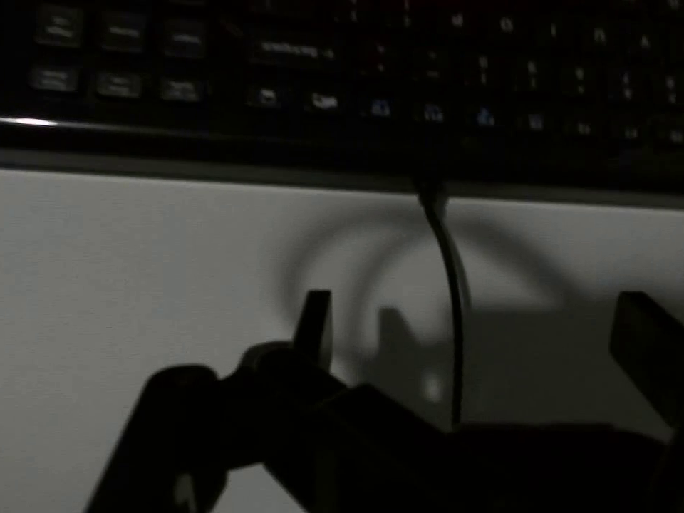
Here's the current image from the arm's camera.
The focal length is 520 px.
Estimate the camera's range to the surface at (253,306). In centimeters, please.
It's about 21.4 cm away.
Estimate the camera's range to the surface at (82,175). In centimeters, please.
It's about 19.3 cm away.
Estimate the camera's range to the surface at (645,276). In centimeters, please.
It's about 22.8 cm away.
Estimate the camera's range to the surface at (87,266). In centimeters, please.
It's about 20.2 cm away.
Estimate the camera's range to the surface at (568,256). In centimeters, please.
It's about 22.1 cm away.
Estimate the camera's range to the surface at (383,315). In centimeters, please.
It's about 22.1 cm away.
